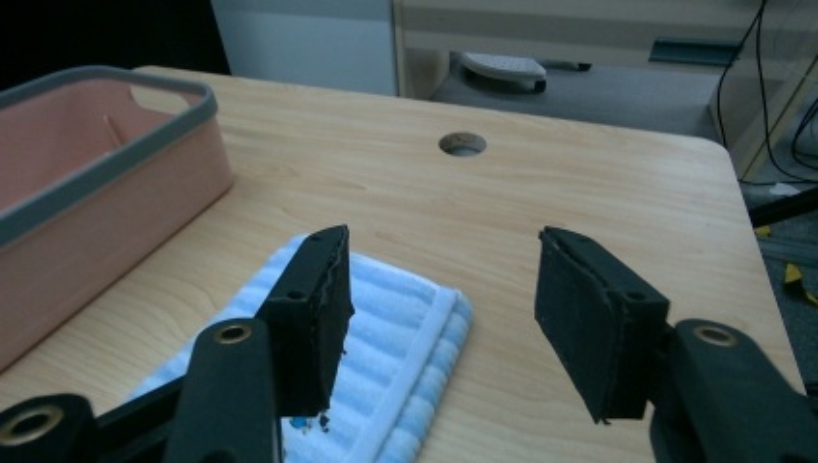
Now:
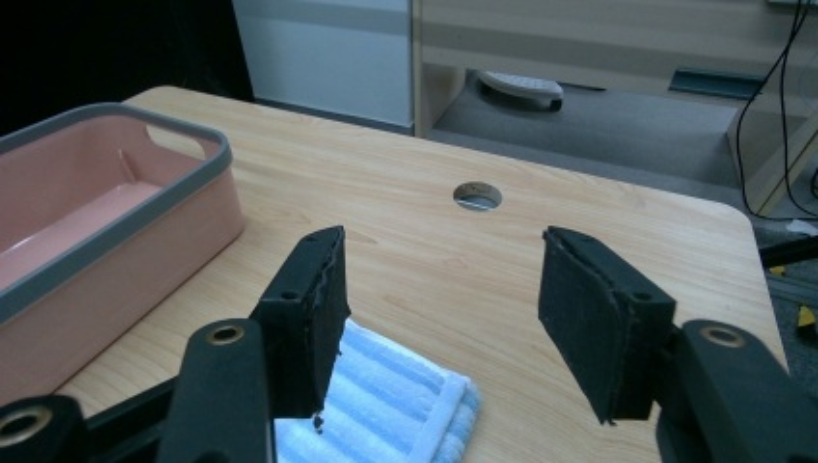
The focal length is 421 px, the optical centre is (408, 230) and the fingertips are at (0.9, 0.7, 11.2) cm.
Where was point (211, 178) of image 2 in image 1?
[197, 124]
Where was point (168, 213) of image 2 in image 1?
[154, 157]
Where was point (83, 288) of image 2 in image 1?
[77, 225]
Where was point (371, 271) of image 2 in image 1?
[361, 213]
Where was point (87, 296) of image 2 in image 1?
[81, 233]
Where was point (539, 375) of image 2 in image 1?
[528, 290]
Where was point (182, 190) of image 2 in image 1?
[166, 135]
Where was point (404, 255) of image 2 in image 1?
[393, 197]
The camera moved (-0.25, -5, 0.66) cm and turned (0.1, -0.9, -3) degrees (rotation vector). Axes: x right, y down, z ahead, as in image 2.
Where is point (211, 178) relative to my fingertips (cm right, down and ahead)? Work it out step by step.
Same point in image 1: (197, 124)
Lens distortion: small
Without the rotation = (197, 124) rotated by (-0.1, 0.9, 3) degrees = (211, 115)
Parallax in y = 115 - 178 = -63 px
Pixels from centre = 115 - 230 = -115 px
Depth = (focal length * move down - pixels from centre * move ahead) / parallax = (421 * (-5) - (-115) * 0.66) / (-63) = (-2105 - (-75.9)) / (-63) = -2029.1 / (-63) = 32.2 cm
Right of the camera = (x - centre x) * depth / focal length = (211 - 408) * 32.2 / 421 = -15.1 cm
Down from the camera = (y - centre y) * depth / focal length = (178 - 230) * 32.2 / 421 = -4.0 cm
Offset = (right, down, depth) - fingertips = (-15.1, -4.0, 32.2) - (0.9, 0.7, 11.2) = (-16.0, -4.7, 21.0) cm
Would closing now pinch that exact spot? no
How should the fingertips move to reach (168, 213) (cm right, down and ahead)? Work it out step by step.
Same point in image 1: (154, 157)
Lens distortion: small
Without the rotation = (154, 157) rotated by (-0.1, 0.9, 3) degrees = (167, 146)
Parallax in y = 146 - 213 = -67 px
Pixels from centre = 146 - 230 = -84 px
Depth = (focal length * move down - pixels from centre * move ahead) / parallax = (421 * (-5) - (-84) * 0.66) / (-67) = (-2105 - (-55.44)) / (-67) = -2049.56 / (-67) = 30.6 cm
Right of the camera = (x - centre x) * depth / focal length = (168 - 408) * 30.6 / 421 = -17.4 cm
Down from the camera = (y - centre y) * depth / focal length = (213 - 230) * 30.6 / 421 = -1.2 cm
Offset = (right, down, depth) - fingertips = (-17.4, -1.2, 30.6) - (0.9, 0.7, 11.2) = (-18.3, -1.9, 19.4) cm
Would closing now pinch that exact spot? no
